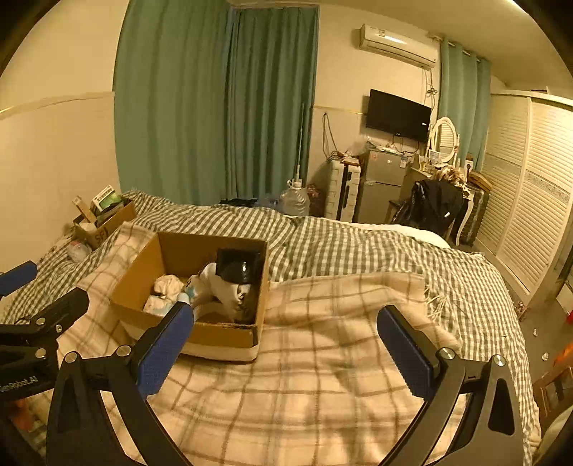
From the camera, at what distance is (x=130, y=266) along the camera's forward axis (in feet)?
0.930

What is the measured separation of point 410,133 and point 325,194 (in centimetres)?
118.6

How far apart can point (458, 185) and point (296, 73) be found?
1849 millimetres

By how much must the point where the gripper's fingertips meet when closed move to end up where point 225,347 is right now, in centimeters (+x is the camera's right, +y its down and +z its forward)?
(-8.1, 10.3, 12.7)

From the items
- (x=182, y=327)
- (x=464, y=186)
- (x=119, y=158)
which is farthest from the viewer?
(x=464, y=186)

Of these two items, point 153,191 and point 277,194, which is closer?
point 153,191

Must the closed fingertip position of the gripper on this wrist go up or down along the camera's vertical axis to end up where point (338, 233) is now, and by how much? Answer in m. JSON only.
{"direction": "up", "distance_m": 0.055}

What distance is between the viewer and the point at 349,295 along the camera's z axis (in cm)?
36.1

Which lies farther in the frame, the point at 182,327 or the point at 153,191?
the point at 153,191

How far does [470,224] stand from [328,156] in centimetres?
185.1

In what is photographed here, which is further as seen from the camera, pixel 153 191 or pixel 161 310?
pixel 153 191

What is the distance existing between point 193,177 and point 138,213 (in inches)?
43.34

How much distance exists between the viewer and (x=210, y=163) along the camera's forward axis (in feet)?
6.321

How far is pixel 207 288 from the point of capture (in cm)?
35.9

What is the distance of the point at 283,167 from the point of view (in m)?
2.349

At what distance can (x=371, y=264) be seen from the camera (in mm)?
437

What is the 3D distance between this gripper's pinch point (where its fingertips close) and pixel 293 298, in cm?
26.2

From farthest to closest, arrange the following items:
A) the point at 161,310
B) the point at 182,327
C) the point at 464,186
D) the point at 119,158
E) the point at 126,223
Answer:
the point at 464,186, the point at 119,158, the point at 126,223, the point at 161,310, the point at 182,327

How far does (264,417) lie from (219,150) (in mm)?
2337

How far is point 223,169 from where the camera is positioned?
2302 millimetres

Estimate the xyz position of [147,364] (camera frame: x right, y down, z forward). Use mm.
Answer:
(-50, 45, 59)

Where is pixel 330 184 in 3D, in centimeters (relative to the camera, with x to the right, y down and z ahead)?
(39.6, -50.5, 192.4)

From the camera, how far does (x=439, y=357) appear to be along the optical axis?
5.9 centimetres

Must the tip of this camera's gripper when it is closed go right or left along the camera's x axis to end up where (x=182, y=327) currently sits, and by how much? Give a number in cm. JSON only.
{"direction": "left", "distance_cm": 5.0}

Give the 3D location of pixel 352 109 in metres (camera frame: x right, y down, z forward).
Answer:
(0.686, -1.349, 1.920)

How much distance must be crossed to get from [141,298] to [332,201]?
187.9 centimetres
